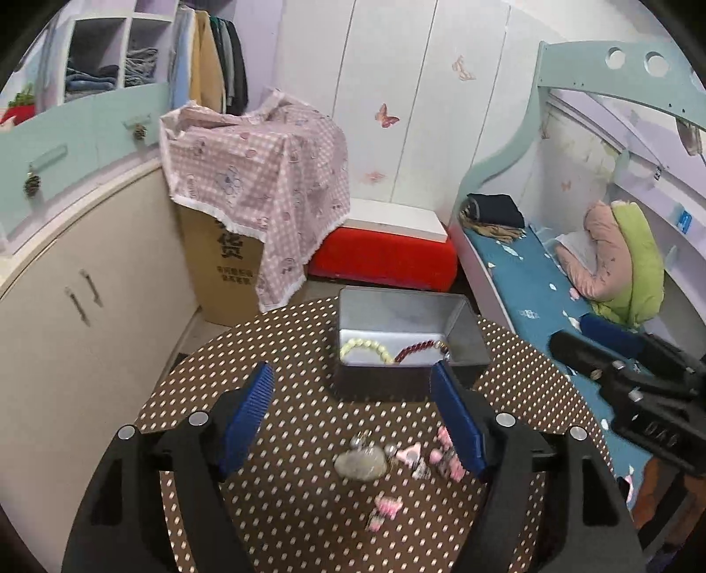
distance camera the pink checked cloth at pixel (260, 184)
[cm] The pink checked cloth at pixel (260, 184) sits about 69 cm away.
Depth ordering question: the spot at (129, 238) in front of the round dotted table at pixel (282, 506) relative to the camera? no
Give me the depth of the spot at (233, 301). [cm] Somewhere near 107 cm.
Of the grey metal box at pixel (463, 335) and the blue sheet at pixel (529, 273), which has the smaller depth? Closer: the grey metal box
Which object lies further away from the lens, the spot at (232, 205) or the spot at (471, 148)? The spot at (471, 148) is further away.
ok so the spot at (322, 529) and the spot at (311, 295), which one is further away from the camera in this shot That's the spot at (311, 295).
